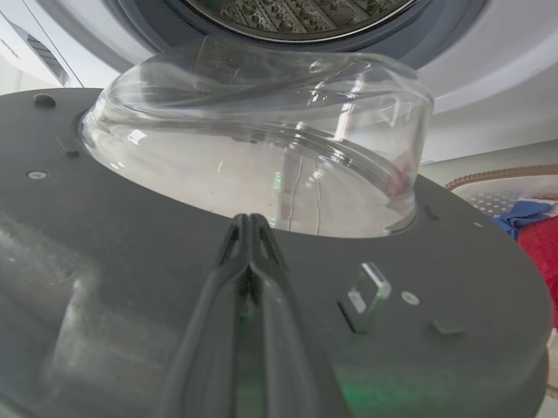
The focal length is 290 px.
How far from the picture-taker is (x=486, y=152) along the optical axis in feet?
1.724

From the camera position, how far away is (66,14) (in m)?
0.273

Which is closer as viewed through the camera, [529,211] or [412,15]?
[412,15]

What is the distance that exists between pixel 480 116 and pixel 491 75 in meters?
0.084

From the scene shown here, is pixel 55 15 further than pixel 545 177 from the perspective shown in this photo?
No

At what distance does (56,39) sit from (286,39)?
0.309m

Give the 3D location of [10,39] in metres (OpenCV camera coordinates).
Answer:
(-0.343, -0.218, 0.315)

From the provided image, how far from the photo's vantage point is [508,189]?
1.414 feet

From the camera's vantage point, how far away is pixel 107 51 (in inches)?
13.41

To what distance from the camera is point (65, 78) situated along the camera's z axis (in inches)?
15.23

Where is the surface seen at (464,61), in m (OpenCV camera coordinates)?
(0.188, -0.151, 0.308)

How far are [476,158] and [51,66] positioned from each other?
0.729 meters

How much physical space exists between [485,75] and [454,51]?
2.25 inches

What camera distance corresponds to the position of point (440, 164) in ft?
2.119

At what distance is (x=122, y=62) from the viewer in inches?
14.36

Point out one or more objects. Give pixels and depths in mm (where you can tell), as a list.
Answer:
- machine (486, 87): 334 mm
- latch (369, 290)
- drum (300, 14)

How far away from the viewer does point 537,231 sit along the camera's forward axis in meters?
0.403

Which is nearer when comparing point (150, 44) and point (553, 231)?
point (150, 44)
